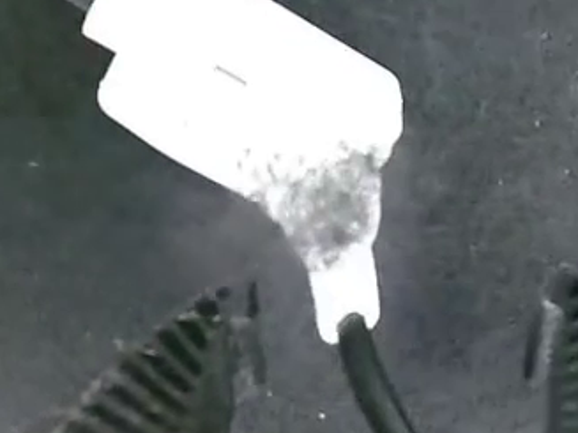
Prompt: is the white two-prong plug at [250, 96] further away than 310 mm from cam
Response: No.

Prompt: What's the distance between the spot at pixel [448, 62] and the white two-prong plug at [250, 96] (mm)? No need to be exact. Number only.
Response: 41

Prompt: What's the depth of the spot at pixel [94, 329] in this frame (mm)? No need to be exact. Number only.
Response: 189

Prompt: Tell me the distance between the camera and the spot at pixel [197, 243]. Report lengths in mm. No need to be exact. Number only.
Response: 176

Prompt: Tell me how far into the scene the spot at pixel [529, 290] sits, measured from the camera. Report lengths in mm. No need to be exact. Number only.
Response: 176

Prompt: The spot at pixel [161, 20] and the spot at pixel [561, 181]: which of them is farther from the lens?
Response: spot at pixel [561, 181]

